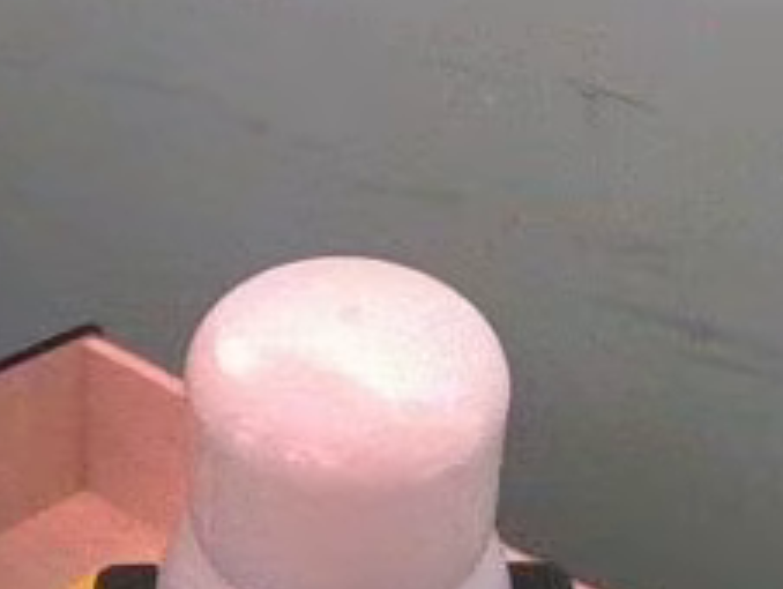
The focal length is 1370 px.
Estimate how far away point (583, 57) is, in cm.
38.1
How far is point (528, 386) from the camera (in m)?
0.424
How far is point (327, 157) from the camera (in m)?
0.453
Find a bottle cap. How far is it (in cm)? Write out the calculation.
Position in the image: (341, 375)
Edge pixels: (195, 440), (504, 440)
Size in the image = 504 - 195 = 309 px
True size: about 3.1 cm
Distance from the camera = focal length * true size / size in the image = 1370 * 3.1 / 309 = 13.7 cm
